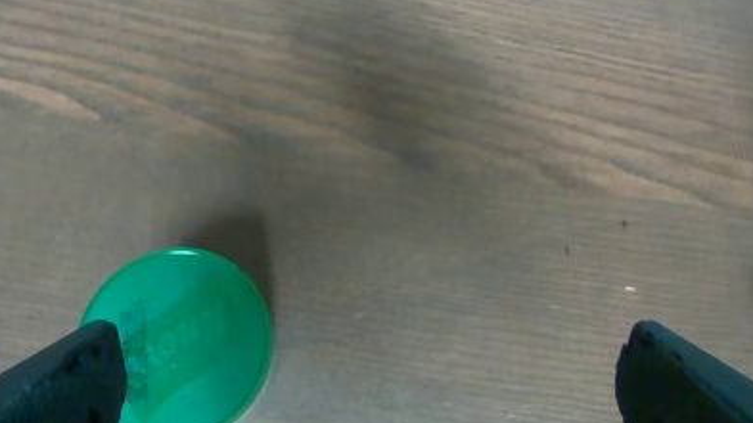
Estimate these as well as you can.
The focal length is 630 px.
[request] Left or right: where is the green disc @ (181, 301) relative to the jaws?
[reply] left
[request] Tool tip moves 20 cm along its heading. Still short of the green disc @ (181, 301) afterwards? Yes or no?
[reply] No.
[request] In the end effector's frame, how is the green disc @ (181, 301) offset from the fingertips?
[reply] Left: 6.3 cm, then down: 7.3 cm, then forward: 9.6 cm.
